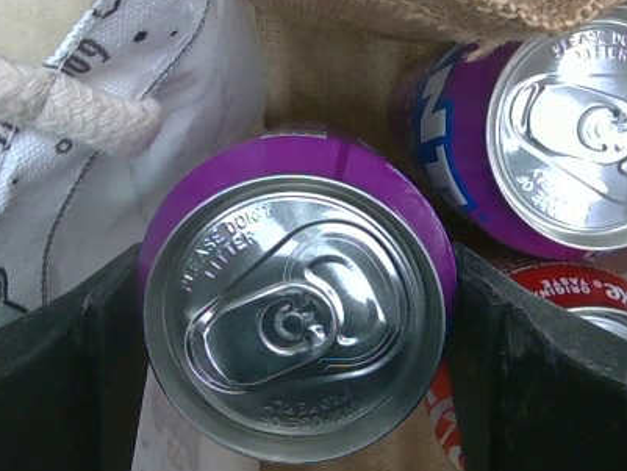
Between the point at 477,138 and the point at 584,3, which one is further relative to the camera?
the point at 477,138

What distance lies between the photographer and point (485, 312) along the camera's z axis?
0.103m

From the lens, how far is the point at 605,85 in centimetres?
13.3

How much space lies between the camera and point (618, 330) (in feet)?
0.470

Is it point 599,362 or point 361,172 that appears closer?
point 599,362

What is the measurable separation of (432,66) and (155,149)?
8.2 cm

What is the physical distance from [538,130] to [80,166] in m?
0.096

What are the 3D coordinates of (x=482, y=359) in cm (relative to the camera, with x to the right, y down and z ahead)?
(2.8, 2.0, 10.3)

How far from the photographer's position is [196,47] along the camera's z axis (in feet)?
0.375

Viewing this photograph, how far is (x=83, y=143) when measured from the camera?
0.332ft

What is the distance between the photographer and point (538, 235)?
142mm

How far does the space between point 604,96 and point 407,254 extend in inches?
2.49

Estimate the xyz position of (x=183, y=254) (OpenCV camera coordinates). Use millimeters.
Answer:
(-23, 3, 107)

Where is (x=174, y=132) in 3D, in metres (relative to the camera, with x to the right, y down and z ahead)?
(-0.030, -0.022, 0.130)

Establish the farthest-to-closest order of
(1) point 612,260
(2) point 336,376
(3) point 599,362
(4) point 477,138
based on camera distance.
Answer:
(1) point 612,260, (4) point 477,138, (2) point 336,376, (3) point 599,362

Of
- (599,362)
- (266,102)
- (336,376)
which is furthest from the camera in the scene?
(266,102)

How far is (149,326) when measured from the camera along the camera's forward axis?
0.355 feet

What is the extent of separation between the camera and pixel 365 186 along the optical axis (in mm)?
108

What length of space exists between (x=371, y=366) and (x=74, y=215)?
0.235 ft

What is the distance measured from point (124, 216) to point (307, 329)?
2.26 inches

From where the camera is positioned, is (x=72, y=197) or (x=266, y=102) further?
(x=266, y=102)

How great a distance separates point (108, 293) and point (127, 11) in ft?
0.156

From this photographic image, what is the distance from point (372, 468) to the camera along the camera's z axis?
63 millimetres
